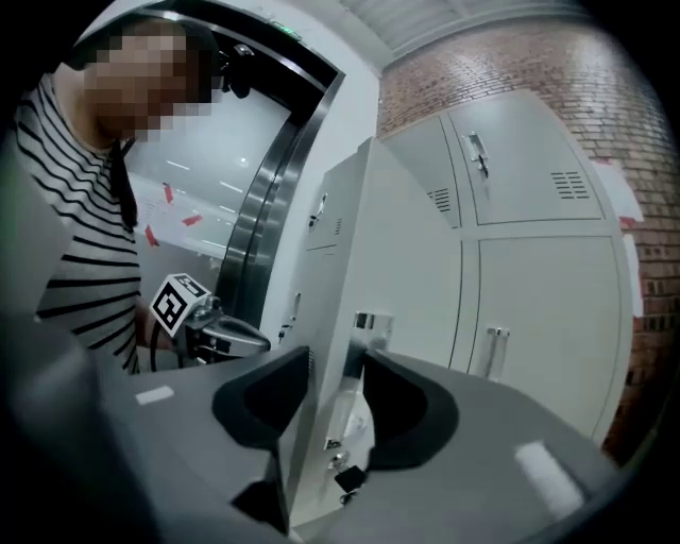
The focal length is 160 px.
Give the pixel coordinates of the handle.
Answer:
(372, 325)

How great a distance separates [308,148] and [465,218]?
80.7 cm

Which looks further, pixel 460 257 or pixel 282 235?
pixel 282 235

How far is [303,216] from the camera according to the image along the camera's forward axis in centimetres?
73.3

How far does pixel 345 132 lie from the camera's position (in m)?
0.985

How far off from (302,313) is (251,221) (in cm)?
53.9

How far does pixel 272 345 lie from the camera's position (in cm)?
60.5

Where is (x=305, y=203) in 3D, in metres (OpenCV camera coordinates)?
(-0.174, -0.326, 0.747)

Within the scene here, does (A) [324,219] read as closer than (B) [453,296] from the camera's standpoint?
No

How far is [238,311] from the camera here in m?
0.588

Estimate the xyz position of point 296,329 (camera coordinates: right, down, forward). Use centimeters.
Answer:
(-15.7, 21.6, 54.4)

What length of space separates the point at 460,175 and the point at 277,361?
43.7 centimetres

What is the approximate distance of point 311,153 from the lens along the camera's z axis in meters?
0.797

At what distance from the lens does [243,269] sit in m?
0.681

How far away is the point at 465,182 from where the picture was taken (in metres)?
0.264

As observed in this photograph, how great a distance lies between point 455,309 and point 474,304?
0.036m

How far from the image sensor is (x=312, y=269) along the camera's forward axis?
577 mm

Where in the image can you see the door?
(368, 233)

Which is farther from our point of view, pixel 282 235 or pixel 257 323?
pixel 282 235
